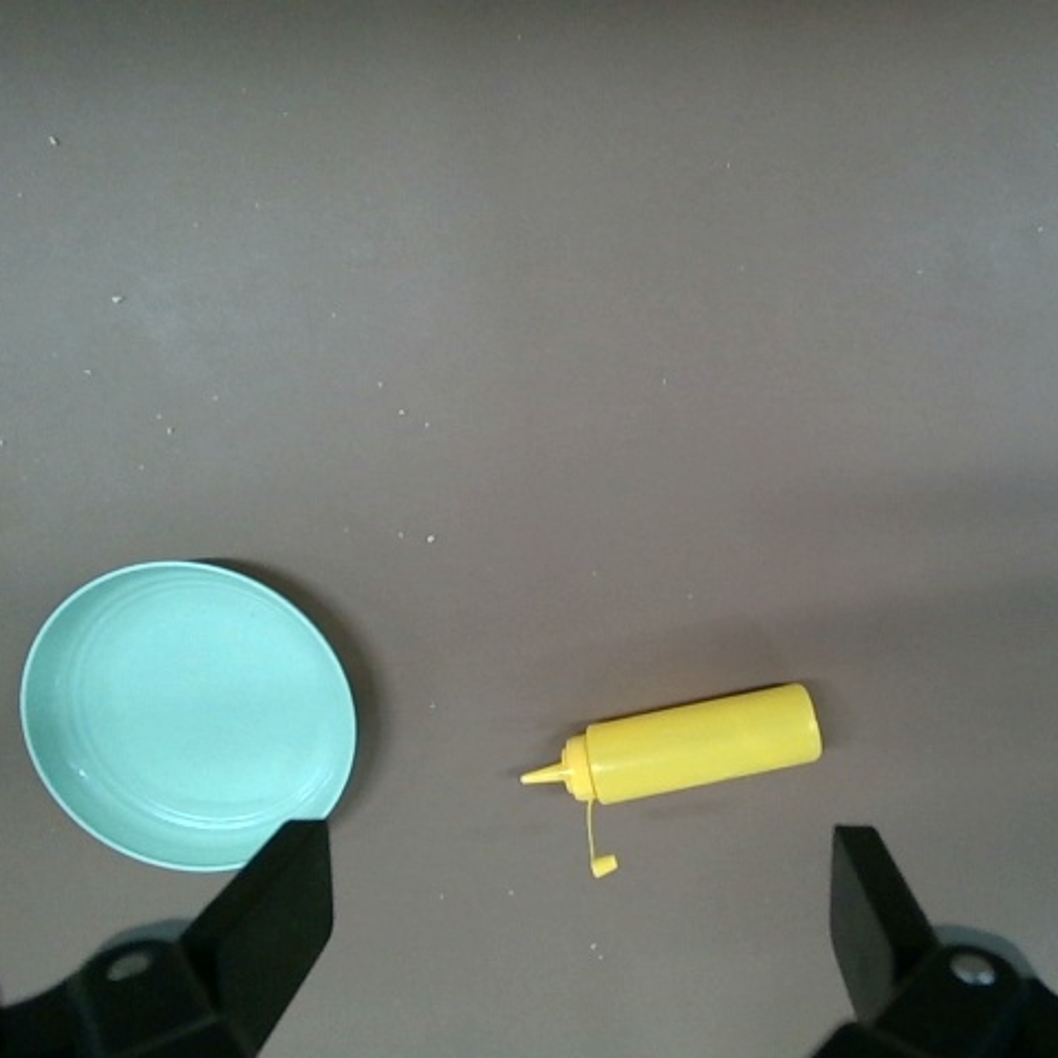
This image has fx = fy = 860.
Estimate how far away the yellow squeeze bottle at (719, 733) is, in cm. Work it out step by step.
Physical span: about 14.5 cm
Edges: (590, 804), (803, 688)
Apparent span = sqrt((803 - 590)^2 + (804 - 688)^2) = 243 px
Distance from the camera = focal length * physical span / apparent span = 860 * 14.5 / 243 = 51.3 cm
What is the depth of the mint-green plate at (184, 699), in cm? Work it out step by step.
Physical span: about 19.6 cm
Edges: (51, 790), (320, 634)
Apparent span = sqrt((320 - 51)^2 + (790 - 634)^2) = 311 px
Distance from the camera = focal length * physical span / apparent span = 860 * 19.6 / 311 = 54.2 cm
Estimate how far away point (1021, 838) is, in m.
0.56
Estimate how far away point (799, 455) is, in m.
0.51
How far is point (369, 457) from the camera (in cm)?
50.6
